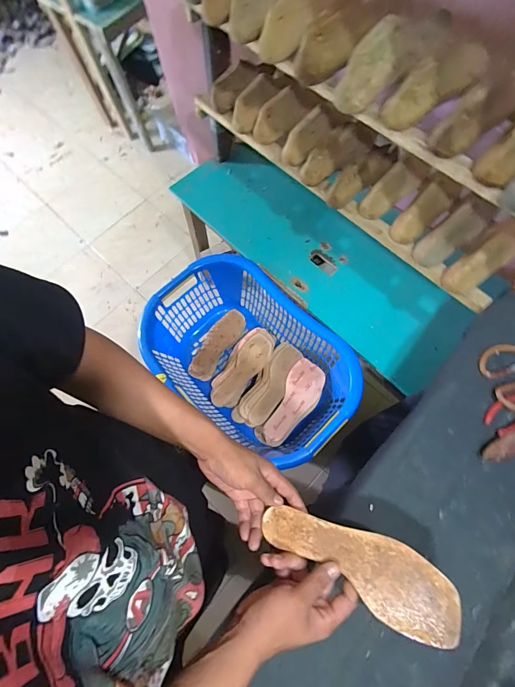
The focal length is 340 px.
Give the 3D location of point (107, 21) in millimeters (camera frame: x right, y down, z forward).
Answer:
(-645, -1380, 1438)

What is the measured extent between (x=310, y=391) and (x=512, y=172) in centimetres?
64.7

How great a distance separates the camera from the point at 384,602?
384 mm

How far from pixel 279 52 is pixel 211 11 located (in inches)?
5.65

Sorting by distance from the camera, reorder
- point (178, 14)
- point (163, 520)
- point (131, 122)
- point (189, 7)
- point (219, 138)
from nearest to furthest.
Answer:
1. point (163, 520)
2. point (189, 7)
3. point (178, 14)
4. point (219, 138)
5. point (131, 122)

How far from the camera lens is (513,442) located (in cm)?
50.8

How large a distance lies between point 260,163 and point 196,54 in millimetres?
336

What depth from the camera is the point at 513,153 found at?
43.5 cm

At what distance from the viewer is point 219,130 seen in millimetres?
1042

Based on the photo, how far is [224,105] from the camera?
0.83m

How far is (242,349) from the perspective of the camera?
3.323ft

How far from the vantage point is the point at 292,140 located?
0.74 meters

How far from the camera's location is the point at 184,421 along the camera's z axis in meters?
0.44

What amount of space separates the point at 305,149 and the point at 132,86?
5.655ft

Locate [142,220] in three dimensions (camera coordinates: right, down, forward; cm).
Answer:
(-62.9, -67.3, 184.0)

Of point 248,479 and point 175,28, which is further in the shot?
point 175,28

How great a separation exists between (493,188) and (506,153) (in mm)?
49

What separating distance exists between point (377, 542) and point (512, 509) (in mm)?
242

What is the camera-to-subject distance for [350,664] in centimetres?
44.7

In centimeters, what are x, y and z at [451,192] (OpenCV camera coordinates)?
(41.3, -32.2, 71.3)

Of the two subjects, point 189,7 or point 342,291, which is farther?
point 342,291

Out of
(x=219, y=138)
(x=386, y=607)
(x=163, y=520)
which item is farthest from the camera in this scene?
(x=219, y=138)

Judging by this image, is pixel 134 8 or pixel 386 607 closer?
pixel 386 607
